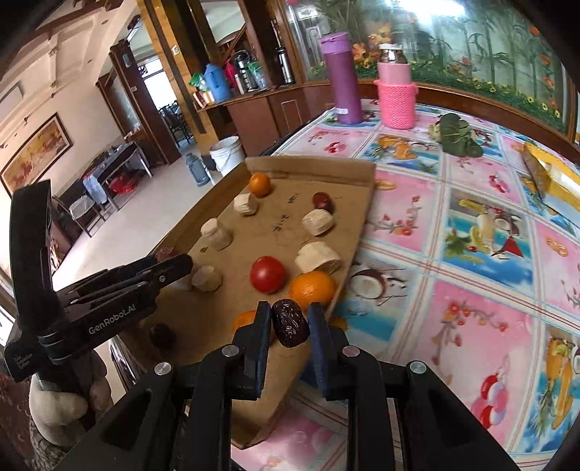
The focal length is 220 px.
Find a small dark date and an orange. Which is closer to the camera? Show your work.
Small dark date: pixel (290, 326), depth ≈ 11.6 cm
Orange: pixel (312, 288), depth ≈ 15.7 cm
Depths: 11.6 < 15.7
Closer: small dark date
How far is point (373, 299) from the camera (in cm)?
17.3
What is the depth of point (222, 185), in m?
0.307
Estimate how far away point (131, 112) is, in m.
2.797
